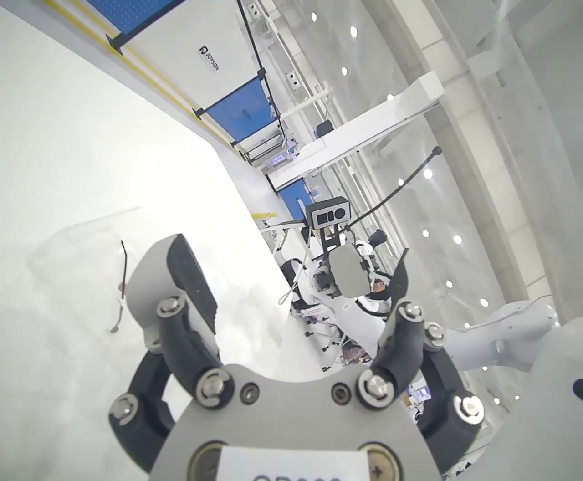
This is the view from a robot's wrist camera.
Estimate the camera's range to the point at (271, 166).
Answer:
4784 millimeters
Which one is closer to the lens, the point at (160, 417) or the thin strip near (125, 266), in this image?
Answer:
The point at (160, 417)
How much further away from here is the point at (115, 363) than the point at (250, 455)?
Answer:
119 millimeters
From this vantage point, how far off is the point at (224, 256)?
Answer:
441 millimeters
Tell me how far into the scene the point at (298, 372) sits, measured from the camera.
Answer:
2443 millimeters
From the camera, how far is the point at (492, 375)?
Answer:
4154 millimeters
